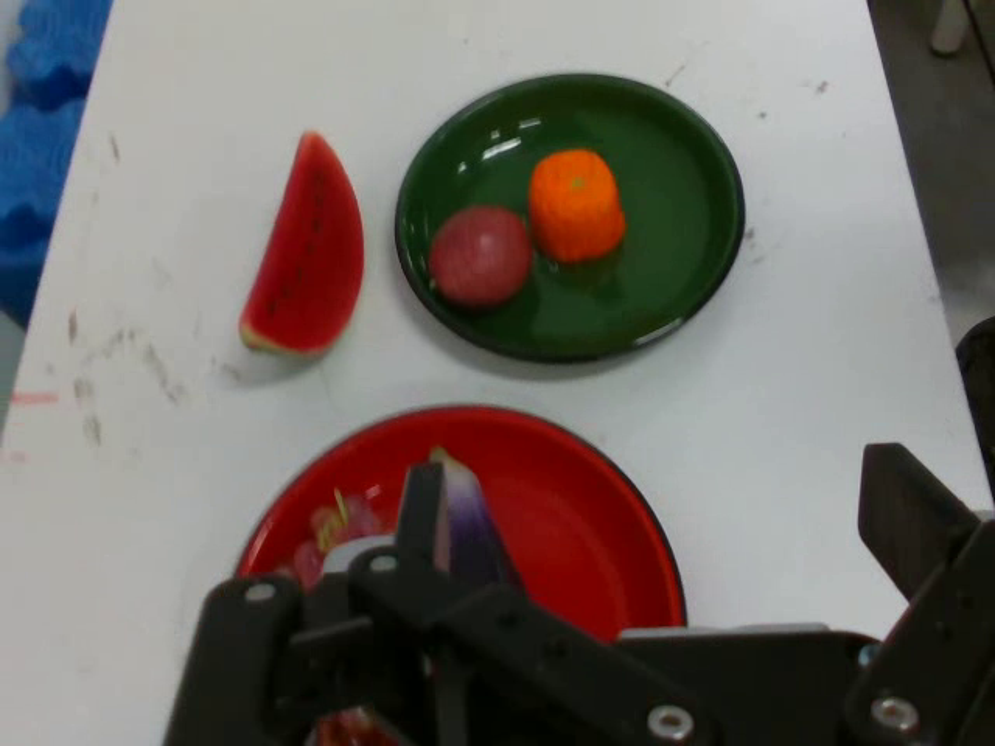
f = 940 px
teleop here, will the orange fit between the pads at 9.5 cm open? True or false? -> true
For the log: distance between the orange at <576, 209> and the green plate at <613, 303>? -> approximately 7 cm
Give me the depth of the red plate at <582, 535>. -> approximately 53 cm
